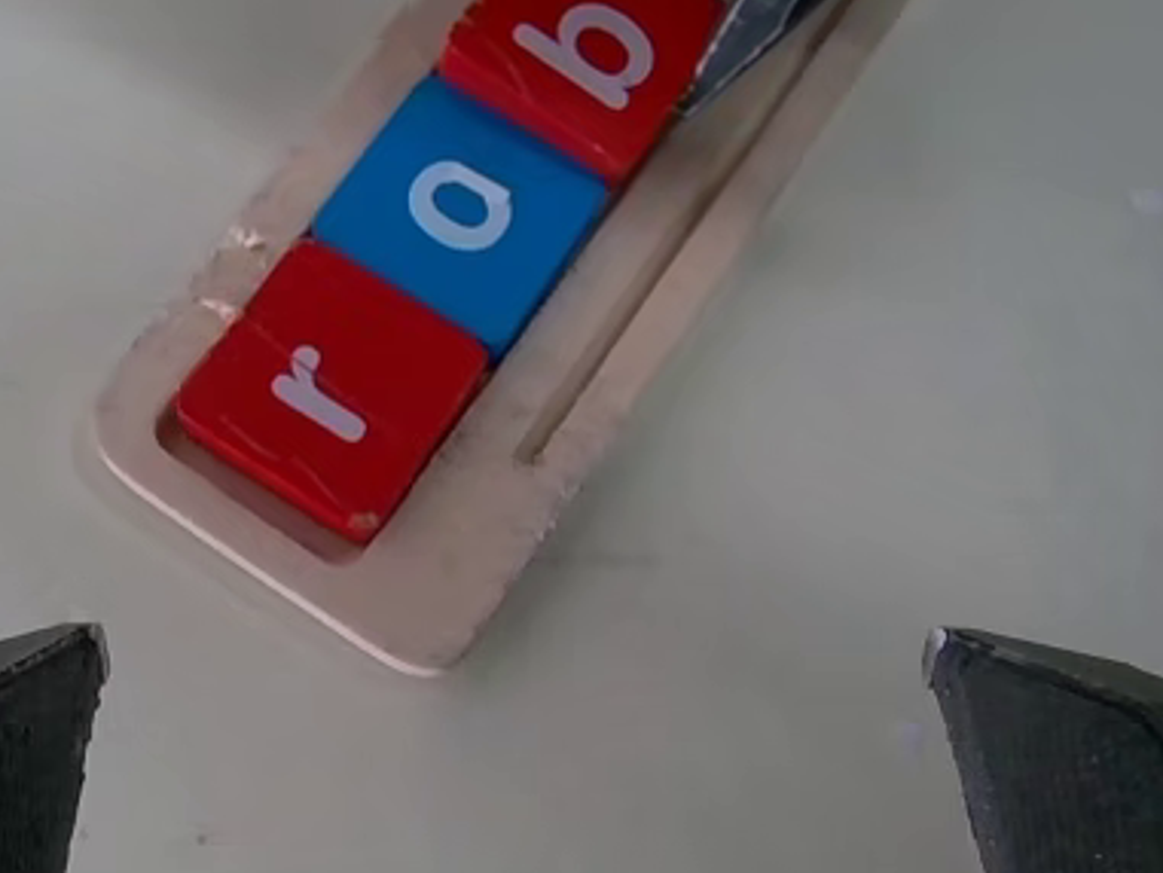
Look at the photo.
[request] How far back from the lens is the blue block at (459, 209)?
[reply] Depth: 16.3 cm.
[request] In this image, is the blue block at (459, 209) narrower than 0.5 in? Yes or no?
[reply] no
